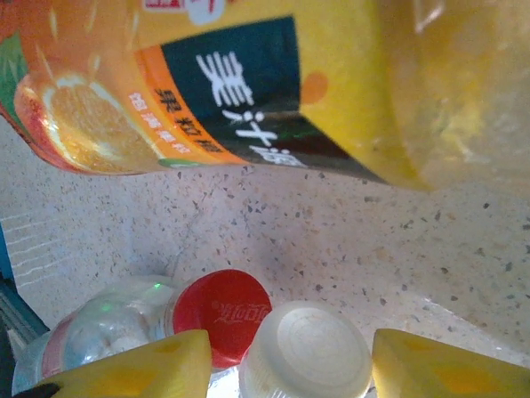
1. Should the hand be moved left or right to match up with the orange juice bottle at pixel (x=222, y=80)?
left
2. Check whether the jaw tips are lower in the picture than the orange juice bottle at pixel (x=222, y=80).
yes
